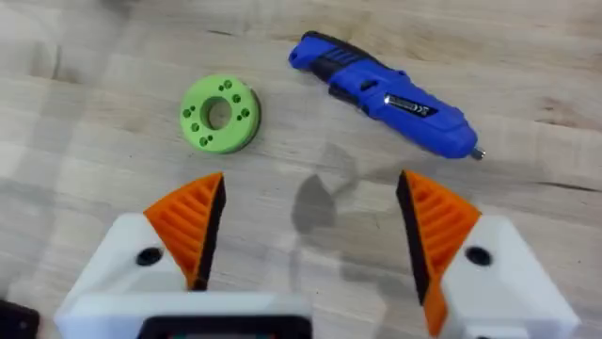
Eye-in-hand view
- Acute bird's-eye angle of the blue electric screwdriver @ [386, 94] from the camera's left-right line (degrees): 34
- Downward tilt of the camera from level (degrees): 79
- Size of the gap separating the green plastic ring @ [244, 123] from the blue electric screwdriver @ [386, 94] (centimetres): 5
